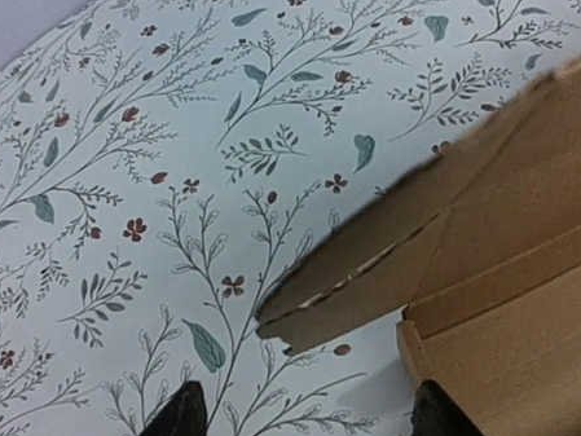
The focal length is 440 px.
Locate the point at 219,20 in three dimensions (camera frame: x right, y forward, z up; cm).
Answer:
(-6.4, 35.8, 17.3)

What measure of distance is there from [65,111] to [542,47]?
15.57 inches

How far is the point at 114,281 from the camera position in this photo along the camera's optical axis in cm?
25.6

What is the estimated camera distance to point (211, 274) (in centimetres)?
24.5

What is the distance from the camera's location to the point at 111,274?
0.258 m

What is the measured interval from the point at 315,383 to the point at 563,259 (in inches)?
5.16

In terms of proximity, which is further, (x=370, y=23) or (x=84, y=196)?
(x=370, y=23)

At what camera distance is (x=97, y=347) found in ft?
0.778

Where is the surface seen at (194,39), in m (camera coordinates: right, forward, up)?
(-0.084, 0.352, 0.152)

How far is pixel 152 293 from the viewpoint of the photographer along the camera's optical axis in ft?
0.809

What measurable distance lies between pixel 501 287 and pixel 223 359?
0.140 metres

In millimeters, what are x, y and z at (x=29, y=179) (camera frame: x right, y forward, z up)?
(-213, 315, 27)

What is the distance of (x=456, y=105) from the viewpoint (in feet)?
0.871

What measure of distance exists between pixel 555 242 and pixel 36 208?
330 mm

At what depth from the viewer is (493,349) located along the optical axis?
0.190 metres

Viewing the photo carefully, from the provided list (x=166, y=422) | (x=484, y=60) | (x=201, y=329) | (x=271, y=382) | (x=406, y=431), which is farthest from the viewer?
(x=484, y=60)

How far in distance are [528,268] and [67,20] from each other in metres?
0.509

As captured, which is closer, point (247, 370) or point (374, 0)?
point (247, 370)

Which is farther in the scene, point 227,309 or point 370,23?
point 370,23

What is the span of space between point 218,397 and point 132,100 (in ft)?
0.778

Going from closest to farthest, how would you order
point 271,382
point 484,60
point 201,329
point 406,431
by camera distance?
point 406,431, point 271,382, point 201,329, point 484,60

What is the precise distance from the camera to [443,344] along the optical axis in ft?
0.647

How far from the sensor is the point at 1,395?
0.232 meters
